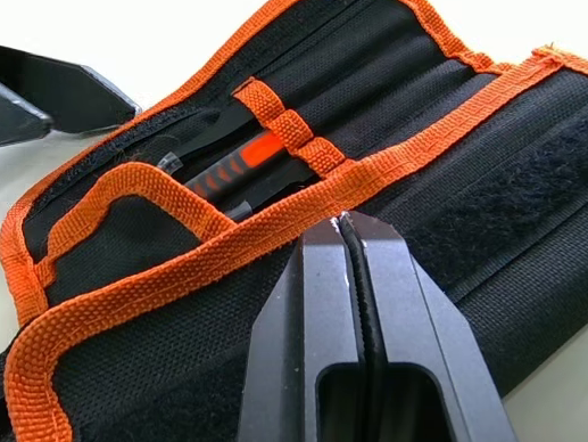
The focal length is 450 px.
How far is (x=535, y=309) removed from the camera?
9.6 centimetres

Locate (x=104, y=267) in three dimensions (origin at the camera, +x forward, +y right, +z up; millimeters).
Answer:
(138, -58, -14)

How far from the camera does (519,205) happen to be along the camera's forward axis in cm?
10.4

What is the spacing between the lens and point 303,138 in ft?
0.473

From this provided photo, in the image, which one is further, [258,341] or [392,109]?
[392,109]

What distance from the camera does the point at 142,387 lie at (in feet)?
0.339

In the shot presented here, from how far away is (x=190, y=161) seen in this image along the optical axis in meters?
0.155

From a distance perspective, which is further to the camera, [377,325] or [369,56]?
[369,56]

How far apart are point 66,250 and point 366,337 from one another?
119mm

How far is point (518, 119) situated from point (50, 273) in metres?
0.147

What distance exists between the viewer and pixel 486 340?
0.094 m

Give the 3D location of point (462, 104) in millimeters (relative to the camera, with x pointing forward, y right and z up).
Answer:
(130, 50, 35)

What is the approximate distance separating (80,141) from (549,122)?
164 mm

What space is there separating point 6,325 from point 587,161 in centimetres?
16.1

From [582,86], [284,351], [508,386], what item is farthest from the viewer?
[582,86]

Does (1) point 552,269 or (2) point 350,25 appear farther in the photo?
(2) point 350,25

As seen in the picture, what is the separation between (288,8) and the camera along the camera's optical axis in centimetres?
15.3

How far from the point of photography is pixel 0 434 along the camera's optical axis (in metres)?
0.110

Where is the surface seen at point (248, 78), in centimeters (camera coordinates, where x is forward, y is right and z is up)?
(15.8, -1.6, 5.1)

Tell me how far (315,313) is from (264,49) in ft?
0.381

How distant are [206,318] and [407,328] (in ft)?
0.192

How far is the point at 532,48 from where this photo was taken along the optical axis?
0.135 m

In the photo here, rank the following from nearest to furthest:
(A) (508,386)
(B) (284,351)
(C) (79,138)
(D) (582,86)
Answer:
1. (B) (284,351)
2. (A) (508,386)
3. (D) (582,86)
4. (C) (79,138)
